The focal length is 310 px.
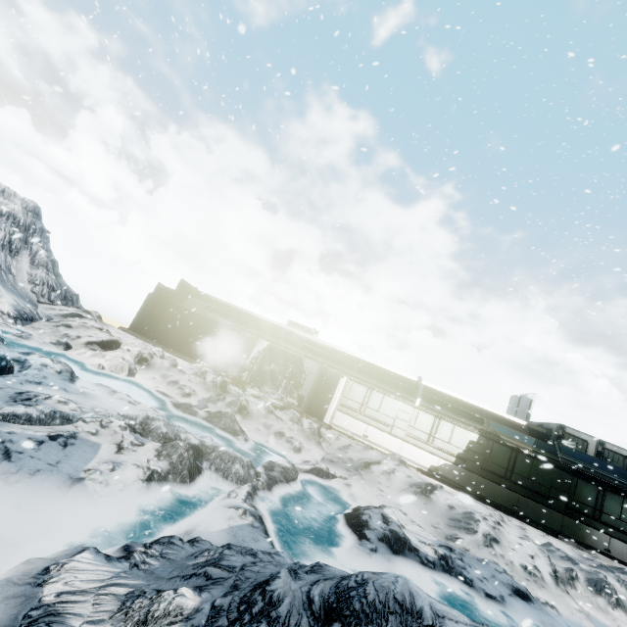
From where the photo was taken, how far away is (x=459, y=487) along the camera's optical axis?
1474cm

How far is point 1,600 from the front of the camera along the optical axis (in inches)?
101

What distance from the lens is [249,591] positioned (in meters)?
2.57

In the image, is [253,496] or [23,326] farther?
[23,326]

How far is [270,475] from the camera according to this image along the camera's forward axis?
8.11 meters

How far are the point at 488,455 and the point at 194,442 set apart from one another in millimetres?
13997

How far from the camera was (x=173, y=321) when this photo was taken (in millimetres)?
19969

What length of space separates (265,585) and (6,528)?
3037mm

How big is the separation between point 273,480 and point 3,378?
6.41 metres

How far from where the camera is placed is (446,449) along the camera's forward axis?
1530 centimetres

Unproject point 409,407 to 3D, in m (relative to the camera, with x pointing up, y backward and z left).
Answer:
(-4.82, -16.16, -4.92)

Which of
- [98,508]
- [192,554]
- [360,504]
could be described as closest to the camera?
[192,554]

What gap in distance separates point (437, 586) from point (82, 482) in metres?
7.11

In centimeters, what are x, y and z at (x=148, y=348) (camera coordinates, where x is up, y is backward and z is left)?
(-165, -1484, 782)

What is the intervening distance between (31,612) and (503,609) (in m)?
8.49

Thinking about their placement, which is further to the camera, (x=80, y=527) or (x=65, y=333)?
(x=65, y=333)

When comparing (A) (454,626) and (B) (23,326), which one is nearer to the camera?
(A) (454,626)

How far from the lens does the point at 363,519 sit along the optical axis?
7.36 meters

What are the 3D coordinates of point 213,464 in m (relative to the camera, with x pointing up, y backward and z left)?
(-3.37, -6.98, 2.24)

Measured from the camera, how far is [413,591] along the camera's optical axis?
2.49 m

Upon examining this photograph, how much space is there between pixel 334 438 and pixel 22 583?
13.6 m

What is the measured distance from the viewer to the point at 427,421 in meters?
15.8

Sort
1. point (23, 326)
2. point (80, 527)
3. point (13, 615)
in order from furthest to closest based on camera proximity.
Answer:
point (23, 326)
point (80, 527)
point (13, 615)
